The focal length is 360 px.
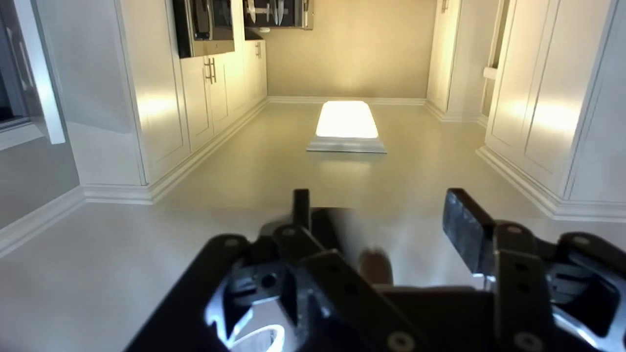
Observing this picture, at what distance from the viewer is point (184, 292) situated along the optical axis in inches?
3.67

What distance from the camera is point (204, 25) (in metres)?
2.041

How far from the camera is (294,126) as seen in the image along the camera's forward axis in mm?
3078

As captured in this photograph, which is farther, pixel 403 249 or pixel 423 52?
pixel 423 52

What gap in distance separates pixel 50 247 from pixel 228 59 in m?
1.786

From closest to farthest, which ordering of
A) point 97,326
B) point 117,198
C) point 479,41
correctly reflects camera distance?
point 97,326
point 117,198
point 479,41

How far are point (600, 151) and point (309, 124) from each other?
82.91 inches

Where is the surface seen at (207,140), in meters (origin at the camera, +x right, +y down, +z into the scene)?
(-0.693, -0.238, 2.303)

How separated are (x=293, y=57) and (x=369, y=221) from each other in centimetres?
292.3

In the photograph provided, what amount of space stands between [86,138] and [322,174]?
1.151 m

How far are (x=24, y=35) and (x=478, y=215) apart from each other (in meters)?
1.648

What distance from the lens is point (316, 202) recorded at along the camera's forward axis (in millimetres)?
1696

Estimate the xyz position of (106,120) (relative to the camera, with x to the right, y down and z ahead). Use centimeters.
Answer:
(-88.3, -23.9, 151.9)

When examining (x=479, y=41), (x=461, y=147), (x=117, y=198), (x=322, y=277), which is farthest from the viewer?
(x=479, y=41)

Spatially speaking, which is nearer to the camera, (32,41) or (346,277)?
(346,277)

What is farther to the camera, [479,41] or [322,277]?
[479,41]

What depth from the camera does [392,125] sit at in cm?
327.4

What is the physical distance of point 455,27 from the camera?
10.710 feet

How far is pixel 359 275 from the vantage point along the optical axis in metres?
0.094

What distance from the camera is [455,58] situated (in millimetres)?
3351

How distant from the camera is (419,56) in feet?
13.126

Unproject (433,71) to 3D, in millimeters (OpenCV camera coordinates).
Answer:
(1293, -1163, 3936)

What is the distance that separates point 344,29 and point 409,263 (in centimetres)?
323.4
